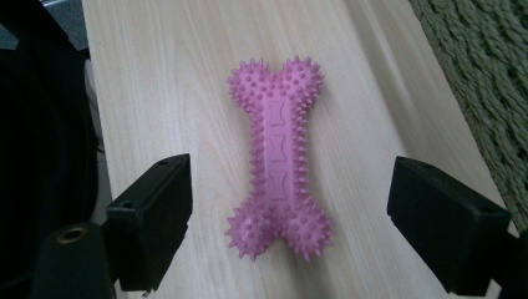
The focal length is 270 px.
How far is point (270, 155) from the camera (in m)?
0.15
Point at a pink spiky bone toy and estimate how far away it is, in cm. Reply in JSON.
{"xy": [279, 212], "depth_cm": 14.2}
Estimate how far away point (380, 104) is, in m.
0.18
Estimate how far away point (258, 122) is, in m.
0.16
